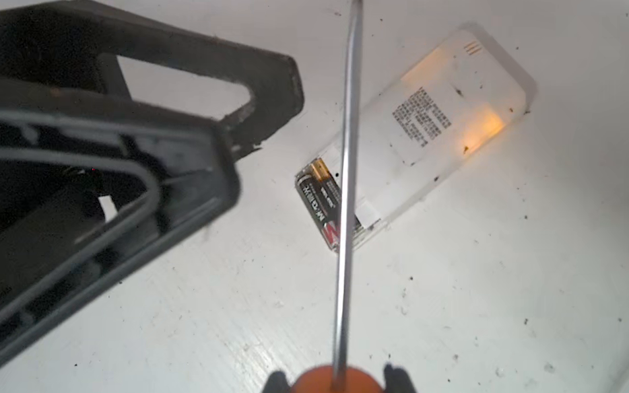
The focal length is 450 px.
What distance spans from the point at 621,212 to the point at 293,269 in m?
0.168

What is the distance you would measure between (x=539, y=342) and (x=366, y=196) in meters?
0.101

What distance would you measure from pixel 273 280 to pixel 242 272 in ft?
0.070

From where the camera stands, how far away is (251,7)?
1.008 ft

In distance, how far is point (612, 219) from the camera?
0.203 m

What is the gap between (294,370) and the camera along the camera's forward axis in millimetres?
260

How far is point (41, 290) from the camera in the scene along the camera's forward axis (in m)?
0.086

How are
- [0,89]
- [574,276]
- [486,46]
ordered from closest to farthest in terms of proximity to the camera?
[0,89] < [574,276] < [486,46]

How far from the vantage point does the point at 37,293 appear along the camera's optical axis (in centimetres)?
8.6

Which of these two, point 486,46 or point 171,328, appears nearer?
point 486,46

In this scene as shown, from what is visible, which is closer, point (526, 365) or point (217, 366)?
point (526, 365)

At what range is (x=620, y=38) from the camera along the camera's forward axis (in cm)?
20.9

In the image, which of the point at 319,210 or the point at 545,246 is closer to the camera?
the point at 545,246

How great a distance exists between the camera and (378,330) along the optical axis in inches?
9.57

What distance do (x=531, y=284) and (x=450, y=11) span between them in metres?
0.144

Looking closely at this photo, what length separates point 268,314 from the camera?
0.271 meters

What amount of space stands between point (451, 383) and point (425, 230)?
0.224 ft

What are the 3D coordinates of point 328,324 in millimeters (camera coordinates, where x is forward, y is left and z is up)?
(255, -8, -63)

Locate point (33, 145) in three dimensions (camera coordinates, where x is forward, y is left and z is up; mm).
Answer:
(78, 47, 9)

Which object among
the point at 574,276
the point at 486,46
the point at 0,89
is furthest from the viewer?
the point at 486,46

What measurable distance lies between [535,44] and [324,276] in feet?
0.537

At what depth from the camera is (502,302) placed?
0.721 feet

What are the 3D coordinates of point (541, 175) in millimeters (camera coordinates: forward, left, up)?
(218, -112, 10)
